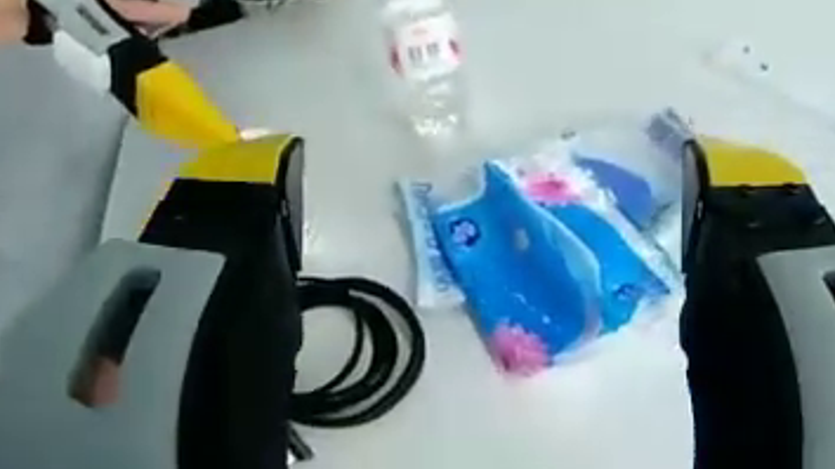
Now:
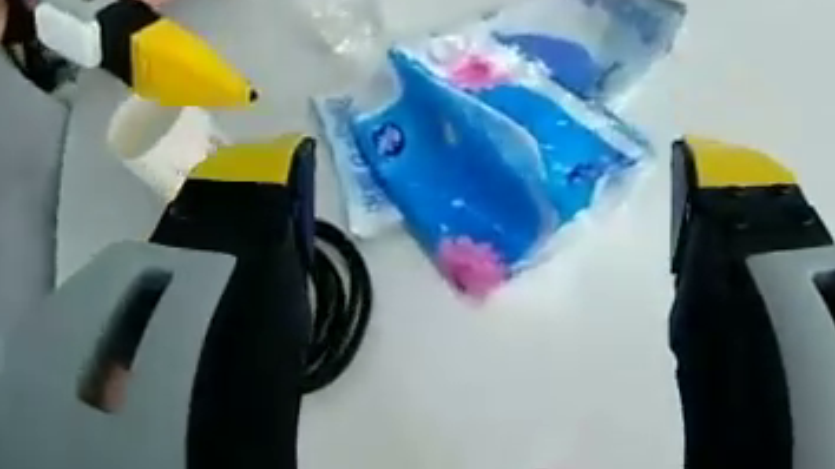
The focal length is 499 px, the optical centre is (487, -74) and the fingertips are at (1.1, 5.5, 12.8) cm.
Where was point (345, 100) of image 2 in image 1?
[426, 185]
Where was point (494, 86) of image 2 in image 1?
[566, 203]
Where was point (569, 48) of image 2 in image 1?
[635, 181]
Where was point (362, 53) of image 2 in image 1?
[442, 138]
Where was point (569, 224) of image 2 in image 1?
[612, 333]
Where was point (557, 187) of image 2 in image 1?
[607, 300]
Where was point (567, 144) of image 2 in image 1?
[619, 266]
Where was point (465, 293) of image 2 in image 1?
[511, 372]
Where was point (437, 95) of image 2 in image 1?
[516, 204]
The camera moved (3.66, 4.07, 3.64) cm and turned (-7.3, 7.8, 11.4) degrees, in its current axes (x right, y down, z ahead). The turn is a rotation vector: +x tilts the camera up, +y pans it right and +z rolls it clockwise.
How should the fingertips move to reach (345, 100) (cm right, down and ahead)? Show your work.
Same point in image 1: (426, 185)
Lens distortion: too large to triangulate
Depth ~ 28.9 cm
Right of the camera ~ -8.8 cm
Down from the camera ~ 10.8 cm
Offset = (right, down, depth) - fingertips = (-8.8, 10.8, 28.9) - (1.1, 5.5, 12.8) = (-9.9, 5.3, 16.1) cm
If I closed now, would that point be between the fingertips? no
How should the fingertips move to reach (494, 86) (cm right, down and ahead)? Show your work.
Same point in image 1: (566, 203)
Lens distortion: too large to triangulate
Depth ~ 26.1 cm
Right of the camera ~ 0.4 cm
Down from the camera ~ 8.7 cm
Offset = (right, down, depth) - fingertips = (0.4, 8.7, 26.1) - (1.1, 5.5, 12.8) = (-0.7, 3.2, 13.3) cm
If I closed now, would that point be between the fingertips? no
